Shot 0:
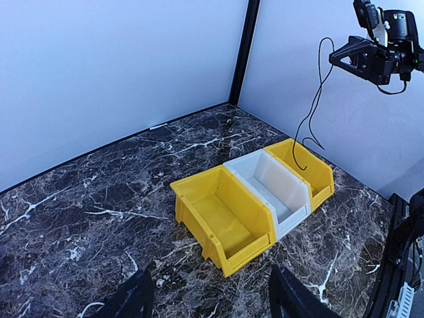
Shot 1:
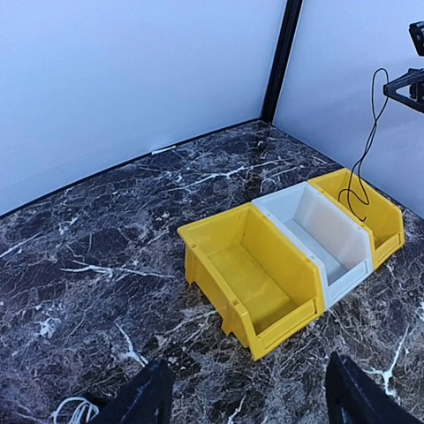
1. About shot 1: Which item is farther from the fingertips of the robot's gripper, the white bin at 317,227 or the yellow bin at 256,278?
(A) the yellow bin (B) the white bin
(B)
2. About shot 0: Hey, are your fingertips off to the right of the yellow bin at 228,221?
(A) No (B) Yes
(A)
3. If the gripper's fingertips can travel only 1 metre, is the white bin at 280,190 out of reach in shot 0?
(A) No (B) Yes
(A)
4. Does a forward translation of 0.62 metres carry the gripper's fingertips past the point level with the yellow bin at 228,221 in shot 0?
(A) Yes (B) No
(A)
